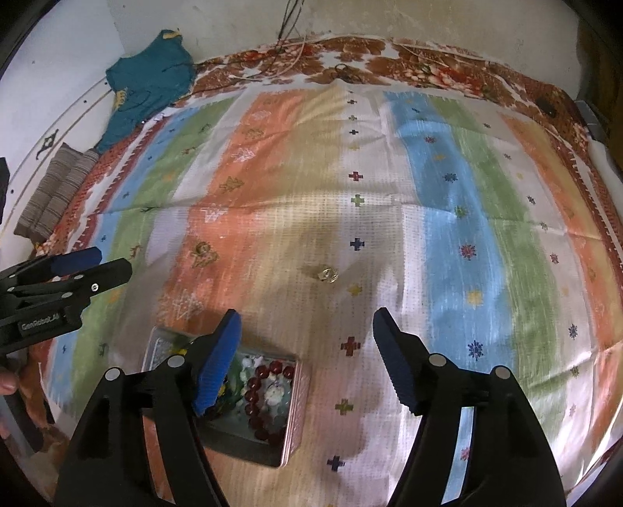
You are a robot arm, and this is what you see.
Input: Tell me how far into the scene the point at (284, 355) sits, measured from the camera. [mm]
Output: 217 millimeters
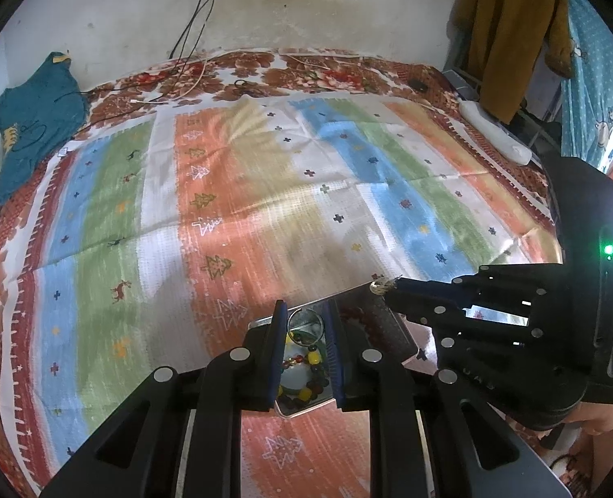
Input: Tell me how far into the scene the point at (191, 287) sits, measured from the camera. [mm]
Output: 277 millimeters
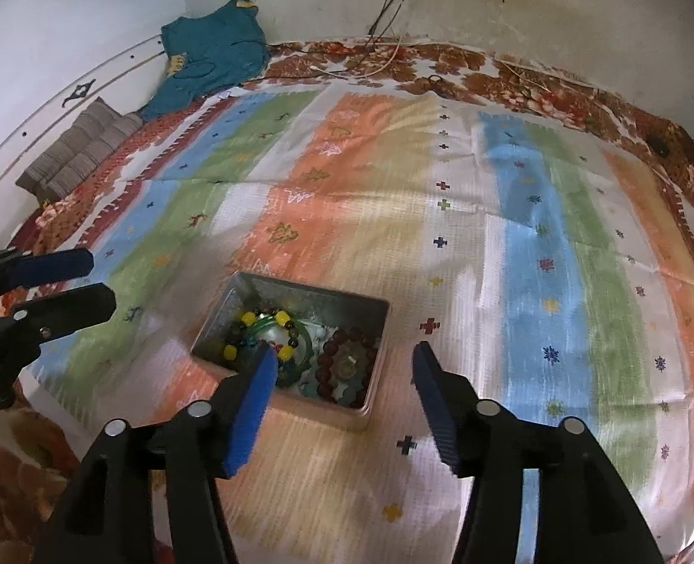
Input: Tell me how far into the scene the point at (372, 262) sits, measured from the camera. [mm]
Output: 338 millimeters
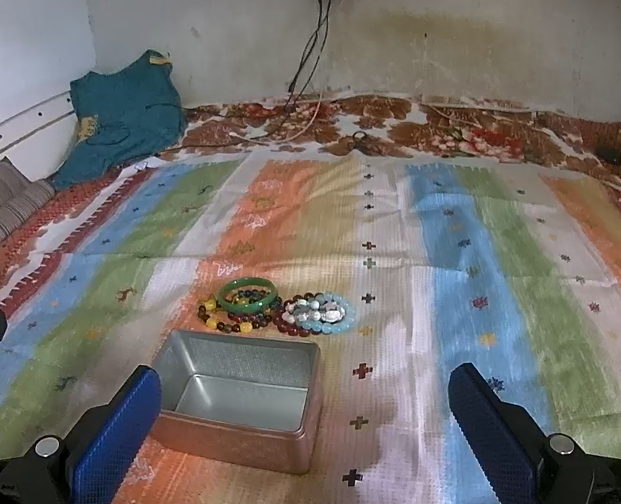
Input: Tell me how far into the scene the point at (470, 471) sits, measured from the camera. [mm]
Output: 238 millimeters
